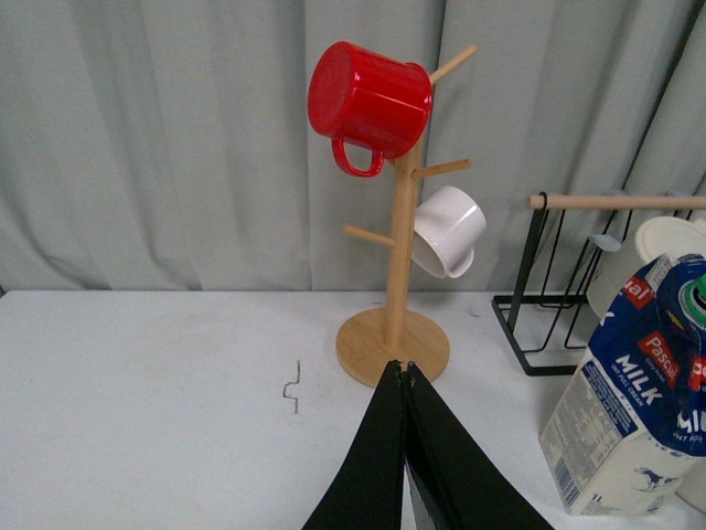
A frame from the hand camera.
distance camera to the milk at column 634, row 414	11.4 inches.
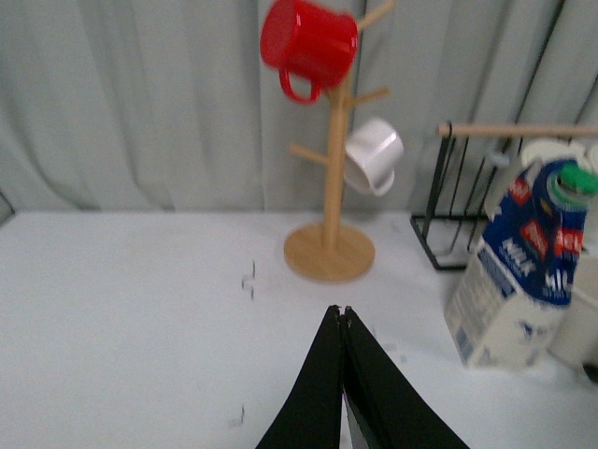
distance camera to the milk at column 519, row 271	12.6 inches.
